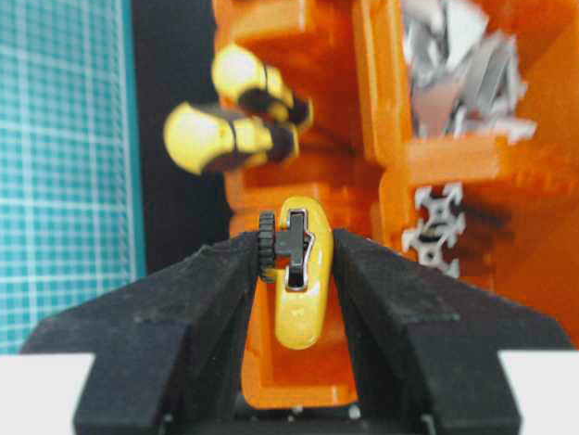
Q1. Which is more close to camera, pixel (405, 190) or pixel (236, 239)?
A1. pixel (236, 239)

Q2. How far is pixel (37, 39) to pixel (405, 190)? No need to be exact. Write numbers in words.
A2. twenty-nine centimetres

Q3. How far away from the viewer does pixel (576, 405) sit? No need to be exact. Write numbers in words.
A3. eight centimetres

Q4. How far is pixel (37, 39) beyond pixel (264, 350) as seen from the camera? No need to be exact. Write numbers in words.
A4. eight centimetres

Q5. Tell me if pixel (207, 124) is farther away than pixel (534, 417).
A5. yes

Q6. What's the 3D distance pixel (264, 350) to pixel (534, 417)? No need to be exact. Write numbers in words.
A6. twenty-seven centimetres

